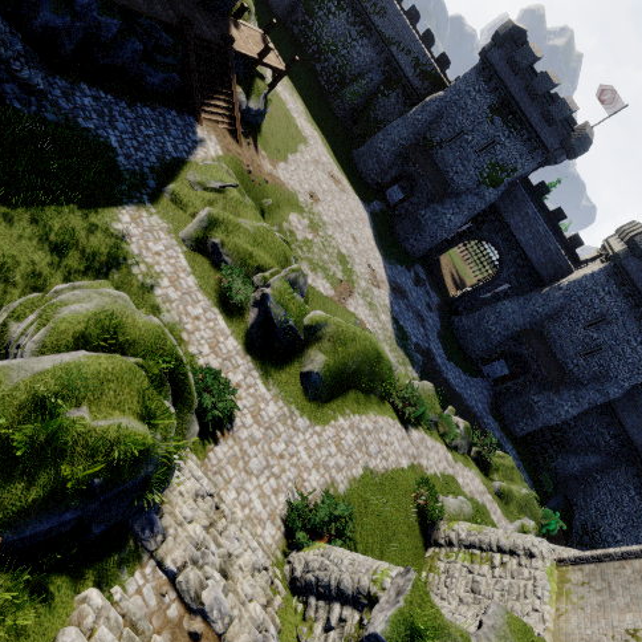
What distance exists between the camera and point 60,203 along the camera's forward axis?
13.3 meters

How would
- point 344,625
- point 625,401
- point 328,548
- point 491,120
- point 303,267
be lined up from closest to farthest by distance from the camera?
1. point 344,625
2. point 328,548
3. point 303,267
4. point 491,120
5. point 625,401

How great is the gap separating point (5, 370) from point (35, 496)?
2168mm

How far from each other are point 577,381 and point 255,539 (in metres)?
35.3

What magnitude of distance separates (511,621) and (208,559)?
869 cm

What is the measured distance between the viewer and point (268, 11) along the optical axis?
41.9 meters

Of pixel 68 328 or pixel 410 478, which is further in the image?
pixel 410 478

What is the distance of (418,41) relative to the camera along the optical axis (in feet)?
126

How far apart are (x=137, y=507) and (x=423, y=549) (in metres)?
13.6

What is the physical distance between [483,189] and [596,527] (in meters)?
30.0

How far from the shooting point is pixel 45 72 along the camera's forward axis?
48.8 feet

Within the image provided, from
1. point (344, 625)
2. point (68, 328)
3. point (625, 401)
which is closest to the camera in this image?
point (68, 328)

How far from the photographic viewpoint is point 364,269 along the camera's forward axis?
104ft

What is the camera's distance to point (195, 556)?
955 centimetres

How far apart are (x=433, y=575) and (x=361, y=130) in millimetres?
40145

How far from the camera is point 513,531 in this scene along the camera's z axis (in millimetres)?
19351

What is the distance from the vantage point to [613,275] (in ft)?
113

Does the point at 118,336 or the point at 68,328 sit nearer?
the point at 68,328

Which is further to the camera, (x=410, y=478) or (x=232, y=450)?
(x=410, y=478)

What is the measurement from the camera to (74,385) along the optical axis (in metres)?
7.64

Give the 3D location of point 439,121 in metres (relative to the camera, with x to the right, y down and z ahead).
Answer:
(10.71, -18.18, 37.17)

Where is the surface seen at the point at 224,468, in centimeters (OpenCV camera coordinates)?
(-284, 426, 1280)

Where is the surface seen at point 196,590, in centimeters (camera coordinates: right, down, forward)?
(-255, 545, 912)
